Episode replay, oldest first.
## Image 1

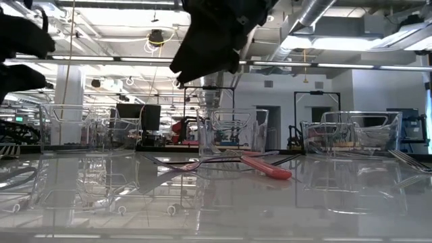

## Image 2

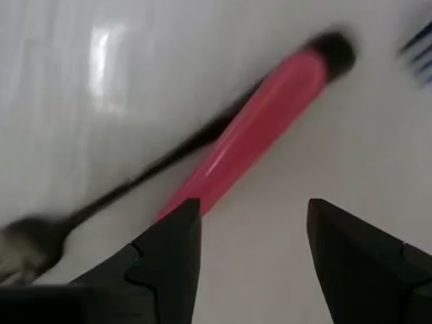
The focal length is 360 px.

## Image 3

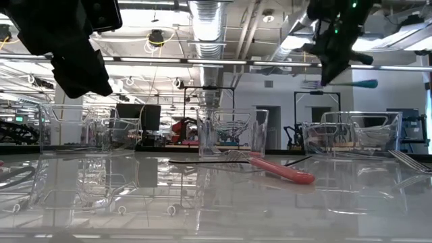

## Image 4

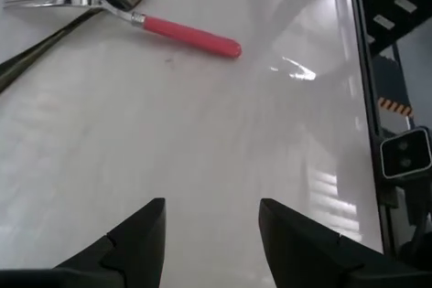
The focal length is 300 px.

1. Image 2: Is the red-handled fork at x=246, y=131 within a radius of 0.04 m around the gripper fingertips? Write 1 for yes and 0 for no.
0
